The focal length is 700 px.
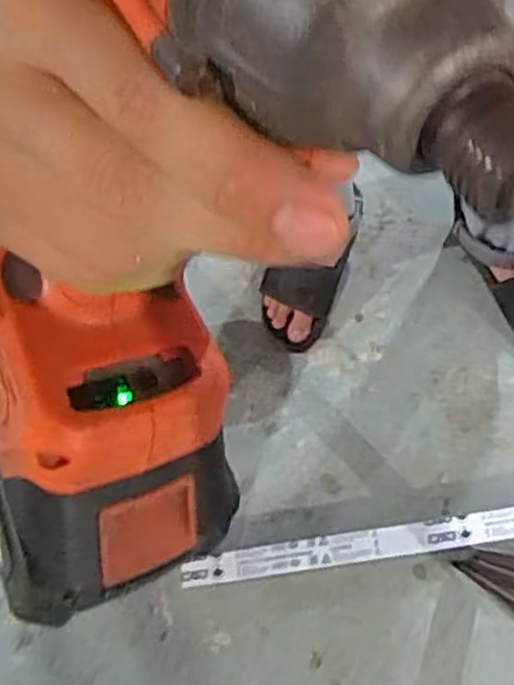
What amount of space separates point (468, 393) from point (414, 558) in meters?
0.235

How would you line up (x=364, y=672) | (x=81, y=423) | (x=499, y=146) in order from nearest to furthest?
(x=499, y=146), (x=81, y=423), (x=364, y=672)

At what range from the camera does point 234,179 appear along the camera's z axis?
0.417ft

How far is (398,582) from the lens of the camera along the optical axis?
1.001 m

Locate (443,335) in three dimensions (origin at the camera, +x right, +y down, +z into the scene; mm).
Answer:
(286, -16, 1072)

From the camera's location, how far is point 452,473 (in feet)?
3.333

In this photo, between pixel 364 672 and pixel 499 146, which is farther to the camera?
pixel 364 672

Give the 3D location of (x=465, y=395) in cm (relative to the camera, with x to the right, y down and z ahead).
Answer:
(30.7, 7.1, 104.8)

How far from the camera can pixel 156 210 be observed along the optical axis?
14.8 cm

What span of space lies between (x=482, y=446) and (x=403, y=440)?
0.111m

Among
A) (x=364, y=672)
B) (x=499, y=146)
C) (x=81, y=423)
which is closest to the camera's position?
(x=499, y=146)

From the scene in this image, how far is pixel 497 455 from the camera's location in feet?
3.321

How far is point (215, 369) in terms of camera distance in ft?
0.793

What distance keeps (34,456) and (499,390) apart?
3.031 ft

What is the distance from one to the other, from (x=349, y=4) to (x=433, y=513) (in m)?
0.960

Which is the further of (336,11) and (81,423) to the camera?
(81,423)

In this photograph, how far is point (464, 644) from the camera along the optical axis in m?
0.961

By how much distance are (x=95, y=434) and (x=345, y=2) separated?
15.5 centimetres

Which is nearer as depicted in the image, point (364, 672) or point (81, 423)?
point (81, 423)

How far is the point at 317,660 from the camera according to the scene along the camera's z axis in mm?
997

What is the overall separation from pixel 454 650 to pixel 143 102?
0.970 metres

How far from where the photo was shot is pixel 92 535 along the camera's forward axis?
22.9 centimetres

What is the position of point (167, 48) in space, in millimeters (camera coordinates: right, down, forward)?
(-17, -54, 122)
